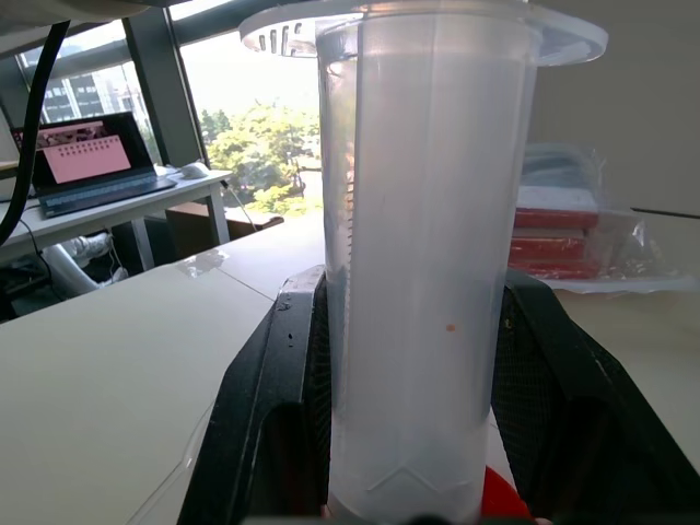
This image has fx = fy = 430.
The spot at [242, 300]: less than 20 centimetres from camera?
no
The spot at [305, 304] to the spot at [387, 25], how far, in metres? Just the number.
0.046
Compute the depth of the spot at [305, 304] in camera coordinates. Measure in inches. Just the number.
3.0
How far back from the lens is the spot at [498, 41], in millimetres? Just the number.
62
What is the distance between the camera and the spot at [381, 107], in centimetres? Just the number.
6.5
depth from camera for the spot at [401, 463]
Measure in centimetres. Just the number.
8.0
